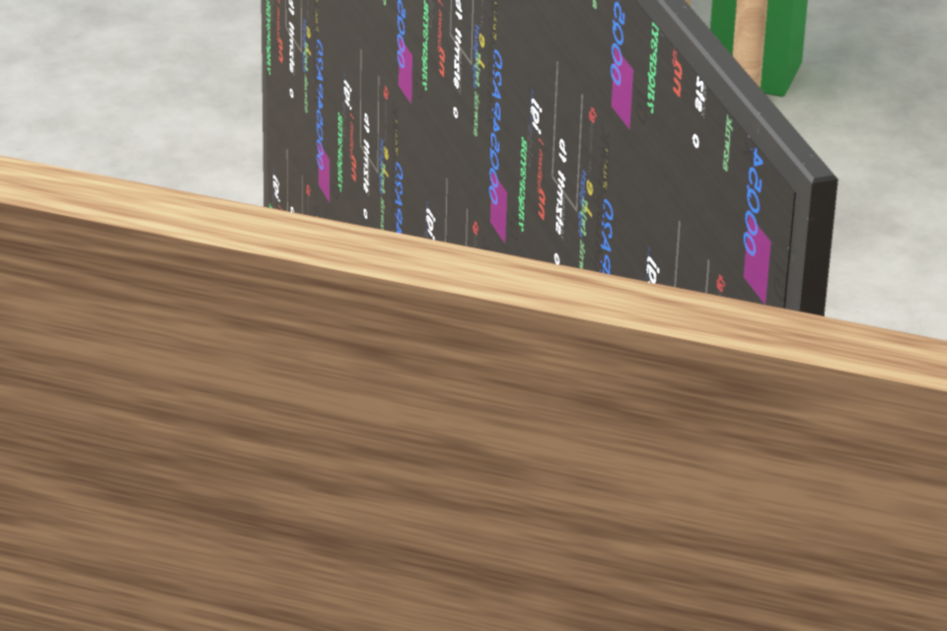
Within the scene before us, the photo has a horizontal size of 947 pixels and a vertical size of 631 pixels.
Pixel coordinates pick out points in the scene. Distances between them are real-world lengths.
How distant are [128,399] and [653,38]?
0.863 feet

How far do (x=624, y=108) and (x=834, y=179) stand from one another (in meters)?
0.14

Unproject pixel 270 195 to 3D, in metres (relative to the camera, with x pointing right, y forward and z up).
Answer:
(-0.093, 1.472, 0.055)

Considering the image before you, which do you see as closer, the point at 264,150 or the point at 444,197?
the point at 444,197

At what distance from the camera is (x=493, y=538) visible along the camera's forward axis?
2.518ft

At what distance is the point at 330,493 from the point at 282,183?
2.235 ft

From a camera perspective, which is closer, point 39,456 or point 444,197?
point 39,456

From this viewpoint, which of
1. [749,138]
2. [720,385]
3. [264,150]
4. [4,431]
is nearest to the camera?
[720,385]

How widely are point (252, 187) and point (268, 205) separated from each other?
186.2 centimetres

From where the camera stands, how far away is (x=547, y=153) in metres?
1.09

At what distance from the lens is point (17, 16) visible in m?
3.63

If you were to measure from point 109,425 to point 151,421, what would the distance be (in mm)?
12

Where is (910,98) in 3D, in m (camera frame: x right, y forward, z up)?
(0.478, 3.529, 0.238)

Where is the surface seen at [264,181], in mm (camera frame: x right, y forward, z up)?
(-96, 1481, 61)

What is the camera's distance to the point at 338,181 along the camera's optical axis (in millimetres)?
1355

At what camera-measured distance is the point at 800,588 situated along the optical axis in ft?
2.45

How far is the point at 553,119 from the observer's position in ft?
3.54

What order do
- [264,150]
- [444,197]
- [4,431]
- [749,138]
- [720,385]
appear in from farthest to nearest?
[264,150] > [444,197] > [749,138] > [4,431] > [720,385]

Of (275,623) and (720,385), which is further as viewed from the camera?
(275,623)

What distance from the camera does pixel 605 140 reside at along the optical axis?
103.5 centimetres

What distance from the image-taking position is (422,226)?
1.25m

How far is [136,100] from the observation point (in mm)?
3482

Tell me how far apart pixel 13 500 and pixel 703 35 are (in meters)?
0.27
